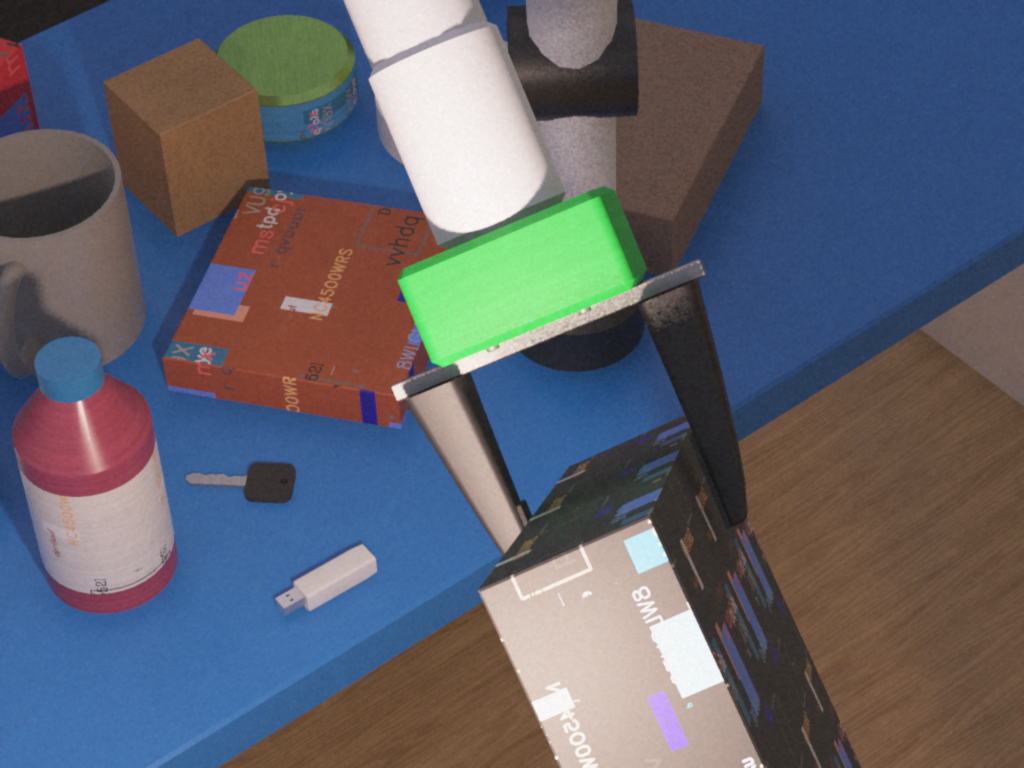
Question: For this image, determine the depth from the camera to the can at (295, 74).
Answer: 4.8 feet.

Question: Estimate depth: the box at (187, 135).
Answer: 4.5 feet.

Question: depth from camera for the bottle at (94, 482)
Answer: 3.8 feet.

